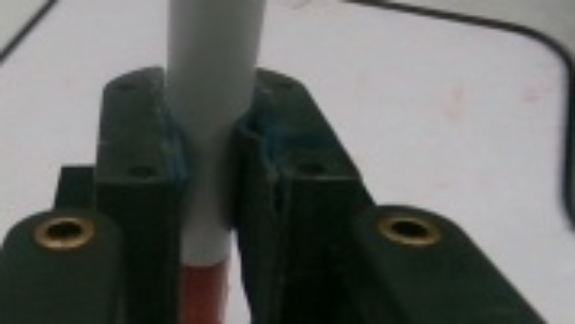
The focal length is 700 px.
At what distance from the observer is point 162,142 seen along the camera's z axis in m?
0.090

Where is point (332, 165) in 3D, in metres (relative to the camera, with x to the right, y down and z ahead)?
(0.005, 0.000, 0.087)

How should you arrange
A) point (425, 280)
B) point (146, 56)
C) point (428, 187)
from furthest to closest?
point (146, 56), point (428, 187), point (425, 280)

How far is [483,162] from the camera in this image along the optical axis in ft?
0.607

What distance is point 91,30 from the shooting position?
0.215 meters

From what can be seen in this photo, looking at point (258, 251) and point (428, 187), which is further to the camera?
point (428, 187)

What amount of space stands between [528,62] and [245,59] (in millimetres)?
142

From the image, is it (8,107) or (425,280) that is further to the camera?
(8,107)

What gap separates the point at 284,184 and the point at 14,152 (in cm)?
11.6

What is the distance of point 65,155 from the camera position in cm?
17.6

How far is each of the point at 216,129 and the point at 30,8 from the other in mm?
158

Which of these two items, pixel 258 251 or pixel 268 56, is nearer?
pixel 258 251

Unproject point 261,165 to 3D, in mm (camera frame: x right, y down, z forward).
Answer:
(-4, 0, 90)

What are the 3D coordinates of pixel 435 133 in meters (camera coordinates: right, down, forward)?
(0.037, -0.007, 0.191)

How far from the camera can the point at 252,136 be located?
3.83 inches

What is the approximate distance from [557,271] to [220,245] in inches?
3.45

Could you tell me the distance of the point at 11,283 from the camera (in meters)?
0.064

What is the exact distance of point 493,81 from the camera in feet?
0.681

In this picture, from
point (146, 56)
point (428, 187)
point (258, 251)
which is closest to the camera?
point (258, 251)

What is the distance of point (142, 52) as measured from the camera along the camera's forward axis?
0.683 feet

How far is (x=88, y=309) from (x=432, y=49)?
17.2 centimetres

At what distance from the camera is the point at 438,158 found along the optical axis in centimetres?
18.5
